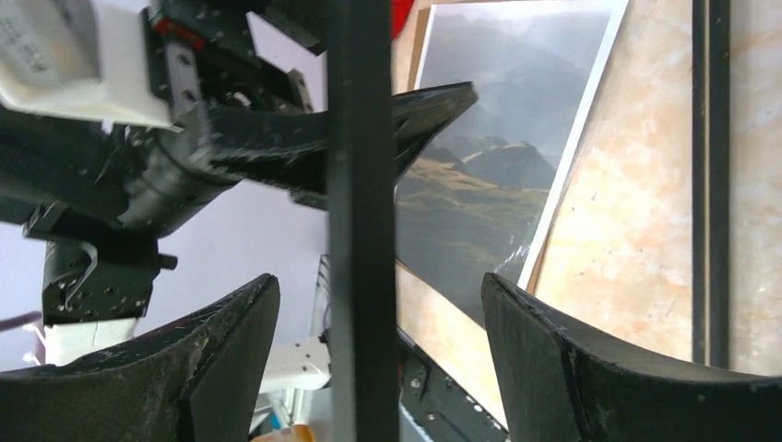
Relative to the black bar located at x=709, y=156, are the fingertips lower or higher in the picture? lower
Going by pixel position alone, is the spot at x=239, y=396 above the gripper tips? no
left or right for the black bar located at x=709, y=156 right
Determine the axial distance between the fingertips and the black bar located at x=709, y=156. about 6.6 in
